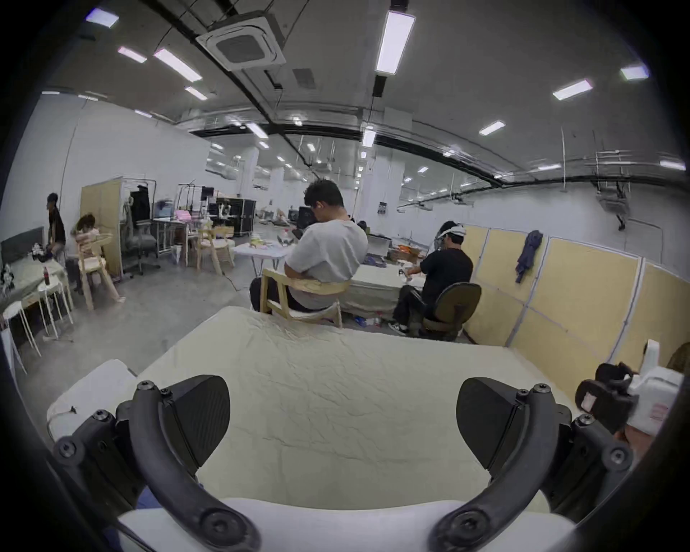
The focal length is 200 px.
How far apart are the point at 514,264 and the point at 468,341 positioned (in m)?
1.051

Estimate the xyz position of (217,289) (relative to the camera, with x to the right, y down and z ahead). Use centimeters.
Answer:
(-161.0, 15.5, 226.0)

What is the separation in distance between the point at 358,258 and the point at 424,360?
0.666 m

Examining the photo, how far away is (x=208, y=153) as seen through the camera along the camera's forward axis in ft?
15.281

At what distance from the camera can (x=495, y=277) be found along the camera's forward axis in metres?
1.887

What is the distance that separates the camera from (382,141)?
5042mm

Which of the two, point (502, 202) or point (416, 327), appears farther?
point (502, 202)

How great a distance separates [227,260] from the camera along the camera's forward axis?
3.228 m

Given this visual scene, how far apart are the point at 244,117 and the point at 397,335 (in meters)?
7.931

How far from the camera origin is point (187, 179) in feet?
13.510

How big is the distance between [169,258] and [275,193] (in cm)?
575.2

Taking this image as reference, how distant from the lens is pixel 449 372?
821mm

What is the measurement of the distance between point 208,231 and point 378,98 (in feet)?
20.761

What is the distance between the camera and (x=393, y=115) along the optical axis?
5295 mm

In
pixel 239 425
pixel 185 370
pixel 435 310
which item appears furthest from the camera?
pixel 435 310

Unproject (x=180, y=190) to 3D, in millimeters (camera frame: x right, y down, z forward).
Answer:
(-4030, -2133, 3657)

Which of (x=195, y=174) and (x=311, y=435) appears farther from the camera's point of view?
(x=195, y=174)

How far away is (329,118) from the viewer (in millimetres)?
5311

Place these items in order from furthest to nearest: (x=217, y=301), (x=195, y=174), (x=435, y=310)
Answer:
(x=195, y=174), (x=217, y=301), (x=435, y=310)

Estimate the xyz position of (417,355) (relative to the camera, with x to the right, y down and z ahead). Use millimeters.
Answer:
(361, 395, 936)

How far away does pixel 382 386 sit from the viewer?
71.0 centimetres

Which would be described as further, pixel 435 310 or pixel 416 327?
pixel 416 327

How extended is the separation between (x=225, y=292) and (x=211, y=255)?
80.9cm
